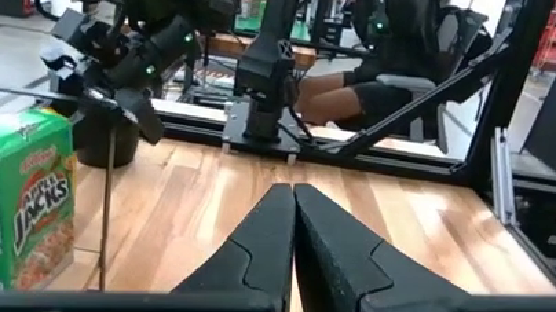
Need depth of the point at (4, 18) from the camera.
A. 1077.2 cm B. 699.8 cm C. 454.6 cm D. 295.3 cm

C

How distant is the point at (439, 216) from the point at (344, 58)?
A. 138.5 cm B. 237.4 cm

A

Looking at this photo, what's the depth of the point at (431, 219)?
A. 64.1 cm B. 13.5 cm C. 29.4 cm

A

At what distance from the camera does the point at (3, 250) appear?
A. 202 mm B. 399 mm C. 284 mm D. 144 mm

C

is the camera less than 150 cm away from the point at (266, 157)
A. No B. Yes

B

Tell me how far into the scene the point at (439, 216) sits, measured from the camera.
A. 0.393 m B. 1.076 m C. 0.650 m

C

